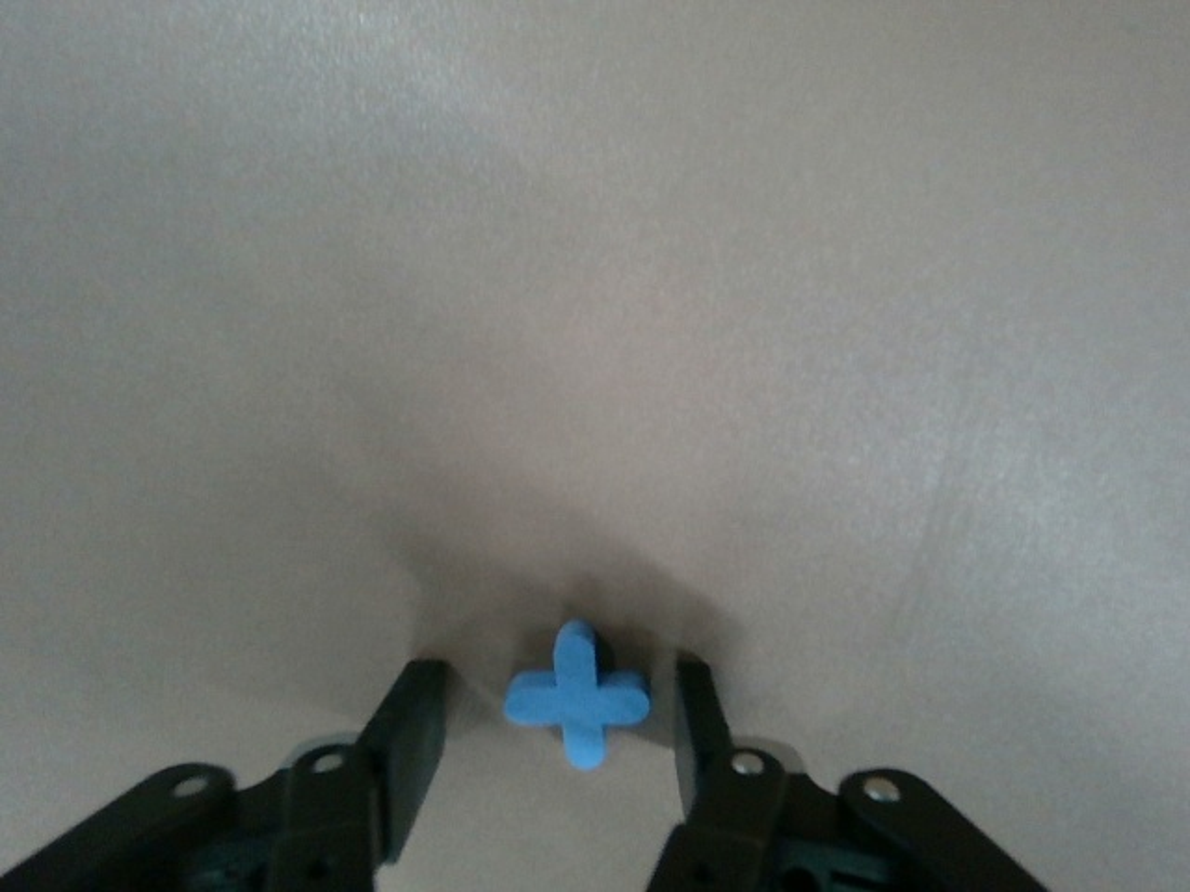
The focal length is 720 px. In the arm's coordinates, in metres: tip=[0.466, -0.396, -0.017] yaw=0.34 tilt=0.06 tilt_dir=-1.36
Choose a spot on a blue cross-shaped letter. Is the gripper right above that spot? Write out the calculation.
Blue cross-shaped letter: pixel (579, 697)
Spot straight below the gripper: (555, 726)
Offset right in the picture ~ 0.006 m
Offset up in the picture ~ 0.015 m
Picture right, in the arm's axes = (cos(yaw), sin(yaw)) = (cos(0.34), sin(0.34)) = (0.943, 0.333)
Picture up, in the arm's axes = (-sin(yaw), cos(yaw)) = (-0.333, 0.943)
Move = offset right * picture right + offset up * picture up = 0.006 * (0.943, 0.333) + 0.015 * (-0.333, 0.943) = (0.001, 0.016) m
New position = tip + move = (0.466, -0.396) + (0.001, 0.016) = (0.467, -0.380) m
Distance to move = sqrt(0.001**2 + 0.016**2) = 0.016 m
Lined up (within 0.02 m)? 0.016 < 0.02, so yes
